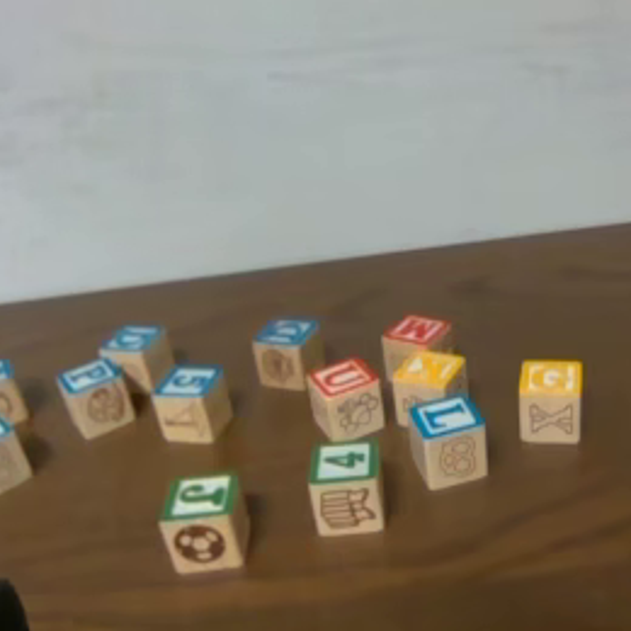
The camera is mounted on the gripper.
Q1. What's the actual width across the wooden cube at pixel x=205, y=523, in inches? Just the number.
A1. 1.4

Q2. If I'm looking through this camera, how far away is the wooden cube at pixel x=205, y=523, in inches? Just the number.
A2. 13.0

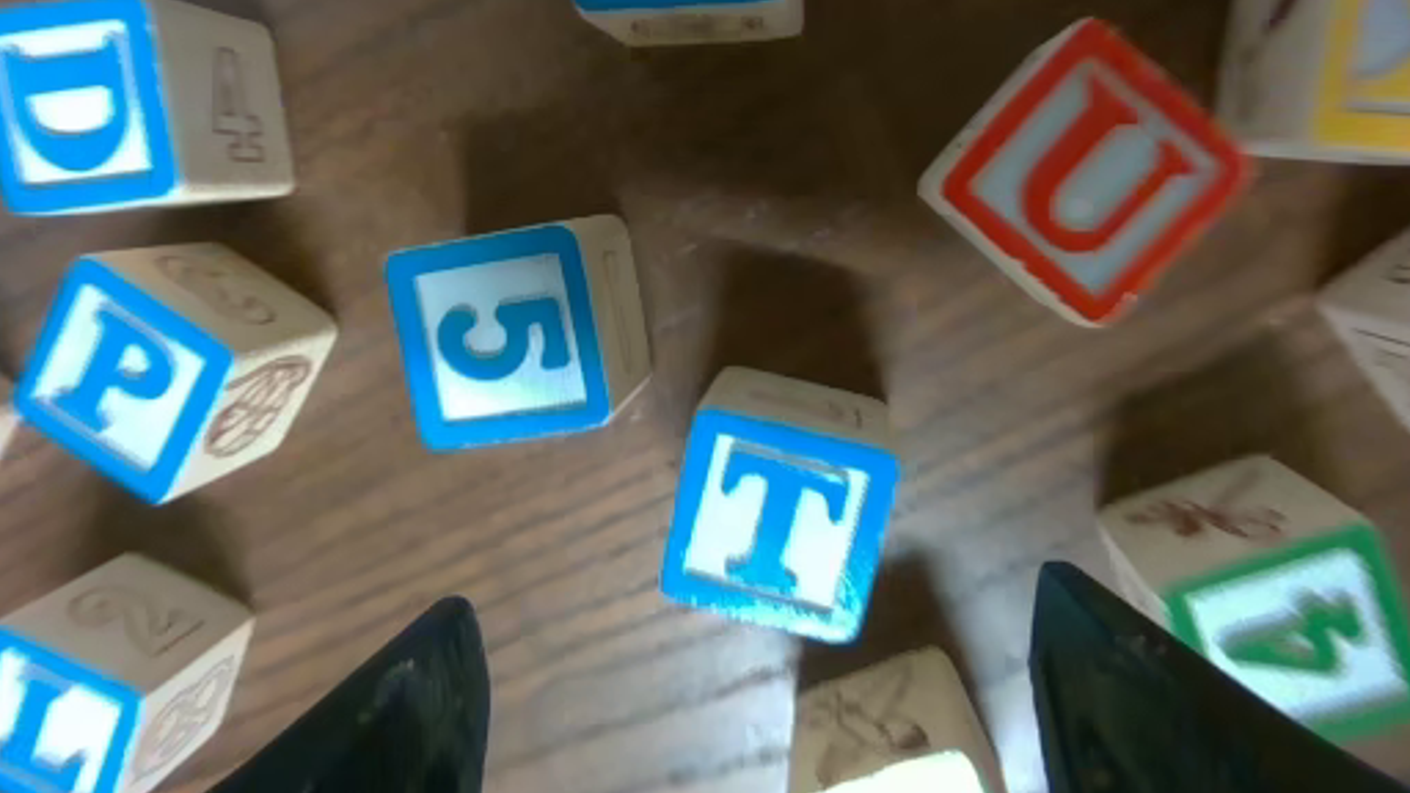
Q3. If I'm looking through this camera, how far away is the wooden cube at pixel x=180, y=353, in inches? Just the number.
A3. 5.3

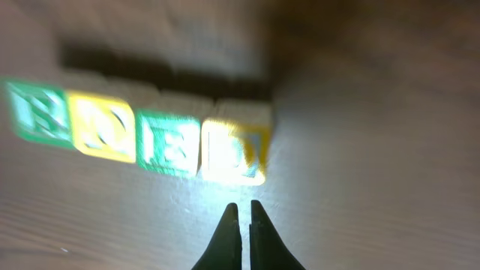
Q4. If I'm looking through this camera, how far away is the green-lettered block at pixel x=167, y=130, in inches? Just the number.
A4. 4.2

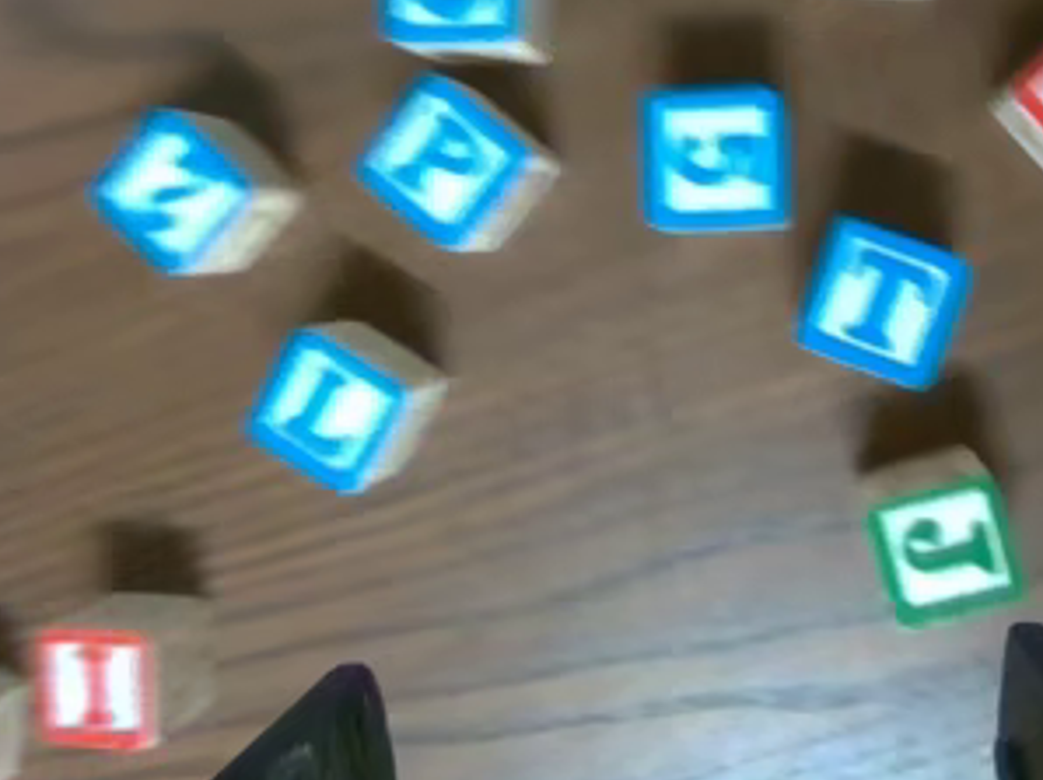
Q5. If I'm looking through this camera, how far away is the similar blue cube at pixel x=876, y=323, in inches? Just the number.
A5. 9.8

